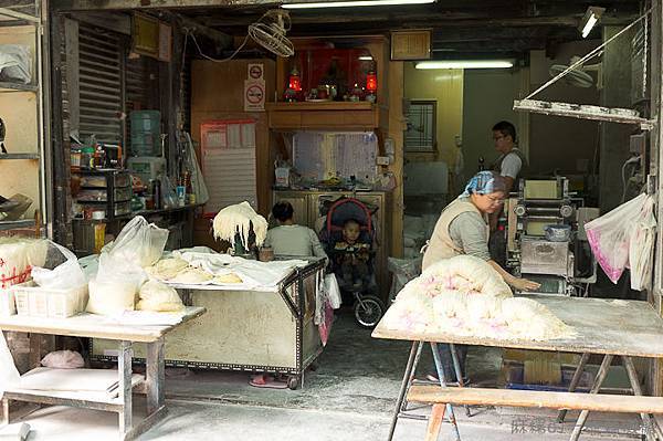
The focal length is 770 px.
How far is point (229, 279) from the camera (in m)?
5.805
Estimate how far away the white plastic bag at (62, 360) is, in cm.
599.2
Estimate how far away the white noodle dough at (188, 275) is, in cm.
586.7
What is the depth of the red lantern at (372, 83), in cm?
932.0
